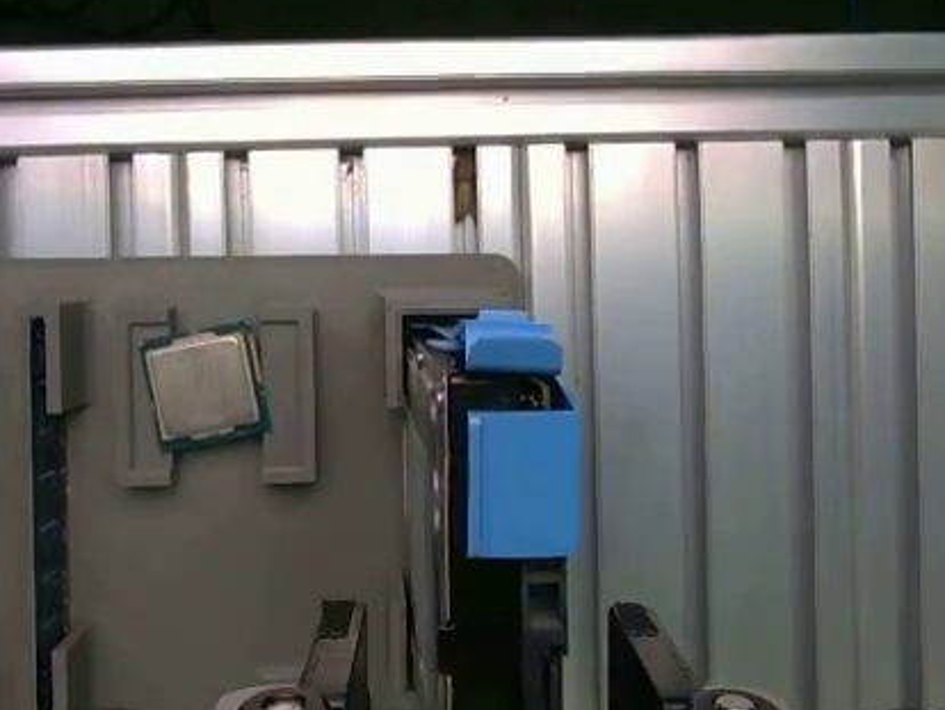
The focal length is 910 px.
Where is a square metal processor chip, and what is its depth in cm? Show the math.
Location: (202, 375)
Edge pixels: (151, 398), (258, 377)
Span in the image = sqrt((258 - 151)**2 + (398 - 377)**2) = 109 px
Physical span ~ 3.6 cm
Depth = focal length * physical span / span in the image = 910 * 3.6 / 109 = 30.1 cm
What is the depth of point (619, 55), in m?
0.319
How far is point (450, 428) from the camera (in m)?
0.161
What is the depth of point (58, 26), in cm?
111.2
